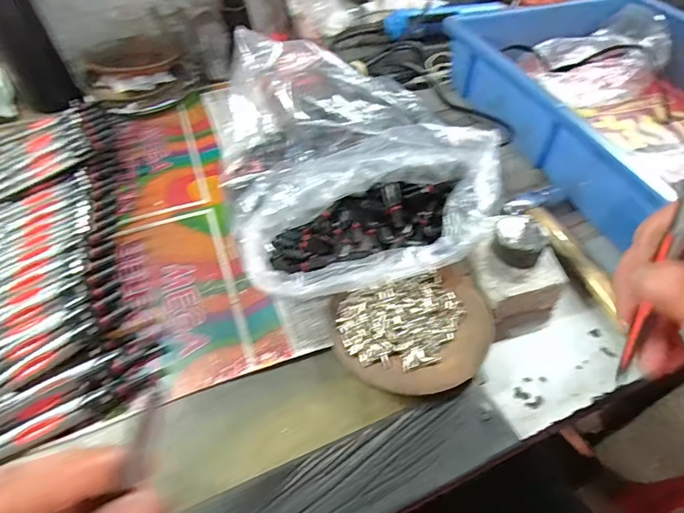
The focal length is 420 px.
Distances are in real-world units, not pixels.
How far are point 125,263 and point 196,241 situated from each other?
6.0 cm

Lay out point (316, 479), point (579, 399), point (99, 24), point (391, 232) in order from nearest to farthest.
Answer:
point (316, 479)
point (579, 399)
point (391, 232)
point (99, 24)

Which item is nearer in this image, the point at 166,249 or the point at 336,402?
the point at 336,402

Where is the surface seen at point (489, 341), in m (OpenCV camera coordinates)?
(0.102, 0.059, 0.294)

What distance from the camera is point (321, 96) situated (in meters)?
0.406

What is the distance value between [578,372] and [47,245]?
42.0 centimetres

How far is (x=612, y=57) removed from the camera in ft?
1.771

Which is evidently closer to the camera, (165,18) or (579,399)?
(579,399)

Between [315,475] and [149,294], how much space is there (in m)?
0.196

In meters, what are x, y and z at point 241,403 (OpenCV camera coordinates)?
(-0.067, 0.097, 0.282)

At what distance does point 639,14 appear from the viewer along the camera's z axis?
1.784ft

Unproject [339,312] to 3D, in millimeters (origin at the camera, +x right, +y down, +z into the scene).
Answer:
(-2, 41, 312)

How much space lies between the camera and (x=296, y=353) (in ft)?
0.992

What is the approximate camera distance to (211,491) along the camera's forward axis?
0.804 feet

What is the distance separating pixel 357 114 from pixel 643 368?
0.310m

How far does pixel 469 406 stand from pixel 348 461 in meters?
0.083

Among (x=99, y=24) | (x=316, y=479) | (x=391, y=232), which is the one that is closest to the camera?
(x=316, y=479)

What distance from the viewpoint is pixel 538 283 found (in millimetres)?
311

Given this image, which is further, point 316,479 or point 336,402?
point 336,402

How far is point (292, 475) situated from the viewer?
0.245 m

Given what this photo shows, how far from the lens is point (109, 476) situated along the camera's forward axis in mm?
132

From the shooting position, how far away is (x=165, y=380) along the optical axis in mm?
290

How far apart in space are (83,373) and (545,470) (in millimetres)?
612
